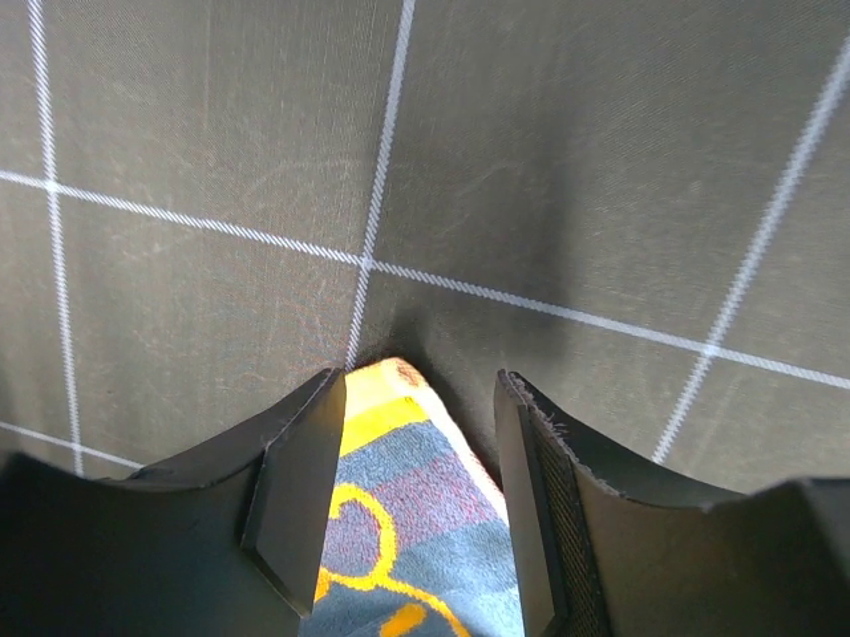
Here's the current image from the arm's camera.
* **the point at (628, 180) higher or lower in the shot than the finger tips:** higher
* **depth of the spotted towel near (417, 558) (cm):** 20.0
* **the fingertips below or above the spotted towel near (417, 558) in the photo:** above
